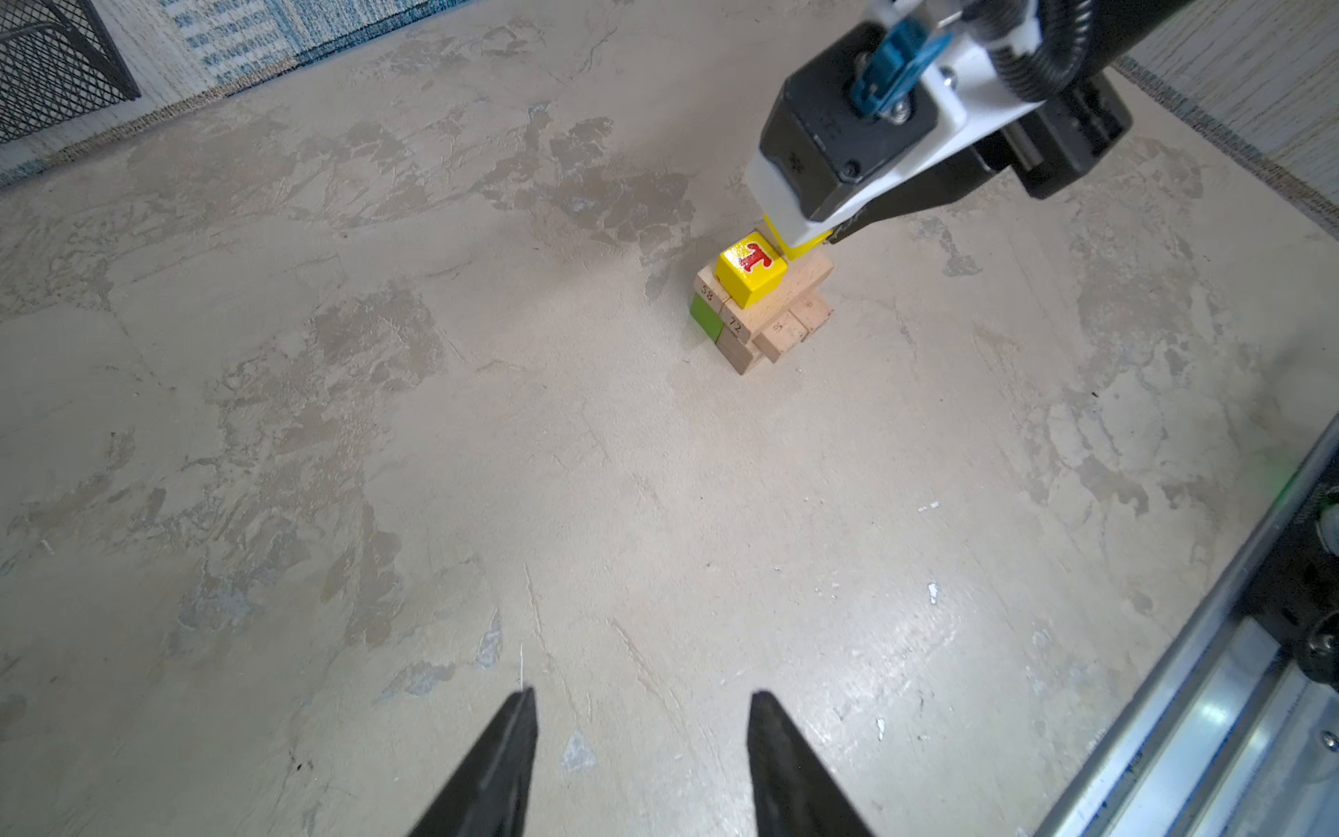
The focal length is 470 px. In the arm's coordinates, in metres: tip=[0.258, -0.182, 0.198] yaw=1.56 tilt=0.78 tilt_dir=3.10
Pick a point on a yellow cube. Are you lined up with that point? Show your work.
Yellow cube: pixel (750, 266)
Where the gripper would land, going straight down: (627, 603)
Gap right in the picture: about 0.068 m
Gap up in the picture: about 0.170 m
Picture right, in the arm's axes = (cos(yaw), sin(yaw)) = (cos(1.56), sin(1.56)) = (0.011, 1.000)
Picture up, in the arm's axes = (-sin(yaw), cos(yaw)) = (-1.000, 0.011)
Move = gap right * picture right + gap up * picture up = 0.068 * (0.011, 1.000) + 0.170 * (-1.000, 0.011) = (-0.169, 0.070) m
New position = tip + move = (0.258, -0.182) + (-0.169, 0.070) = (0.089, -0.112) m
Distance to move = sqrt((-0.169)^2 + 0.070^2) = 0.183 m
Lined up (within 0.02 m)? 0.183 >= 0.02, so no
